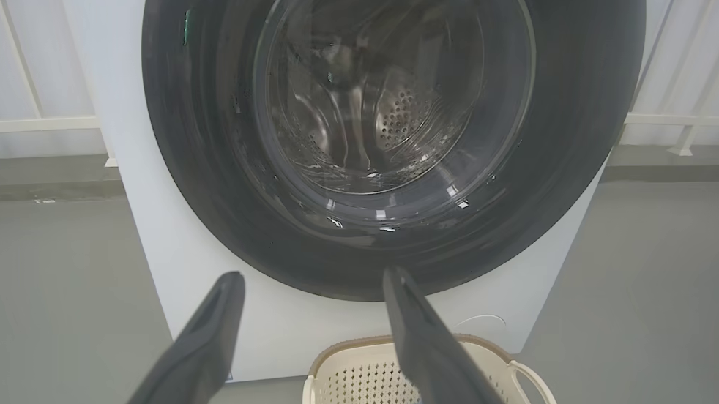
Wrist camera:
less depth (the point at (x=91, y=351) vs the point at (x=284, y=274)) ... The point at (x=284, y=274).
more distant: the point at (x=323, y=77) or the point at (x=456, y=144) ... The point at (x=456, y=144).
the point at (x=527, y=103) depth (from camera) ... 0.412m.
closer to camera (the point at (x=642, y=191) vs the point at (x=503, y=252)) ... The point at (x=503, y=252).
